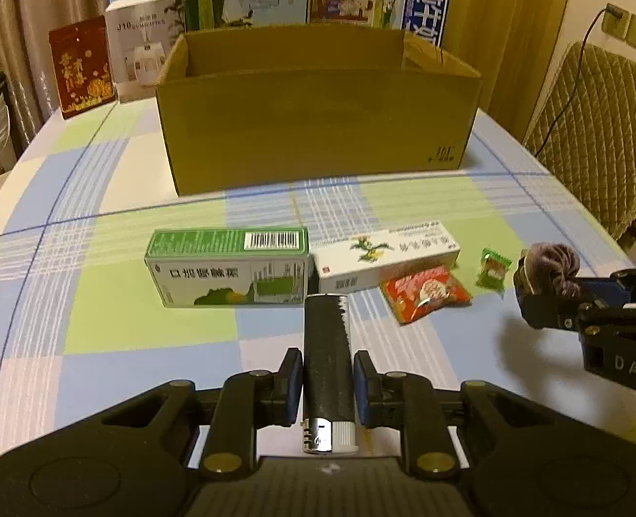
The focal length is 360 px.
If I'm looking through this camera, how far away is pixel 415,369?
24.5 cm
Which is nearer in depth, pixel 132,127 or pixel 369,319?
Pixel 369,319
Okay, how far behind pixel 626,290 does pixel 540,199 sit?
26.4 cm
